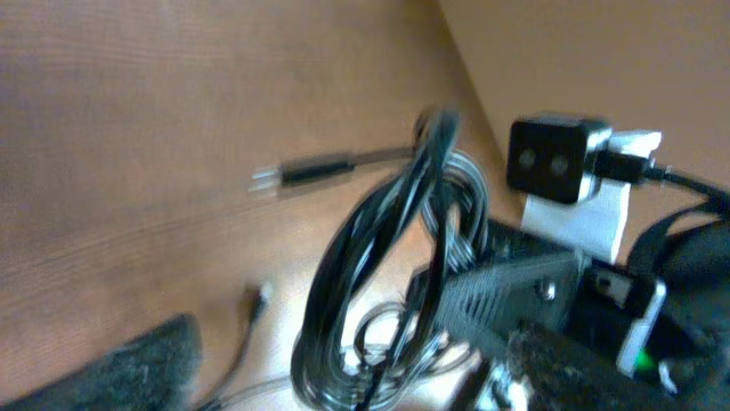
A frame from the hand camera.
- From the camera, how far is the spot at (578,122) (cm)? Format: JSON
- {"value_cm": 17.4}
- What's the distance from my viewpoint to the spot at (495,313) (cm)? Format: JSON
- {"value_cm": 15.9}
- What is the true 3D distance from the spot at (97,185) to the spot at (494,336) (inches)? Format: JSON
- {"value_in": 10.9}
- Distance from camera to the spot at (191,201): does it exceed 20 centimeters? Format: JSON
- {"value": true}
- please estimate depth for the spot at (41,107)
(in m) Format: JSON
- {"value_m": 0.252}
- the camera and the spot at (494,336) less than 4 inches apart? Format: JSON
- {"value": false}
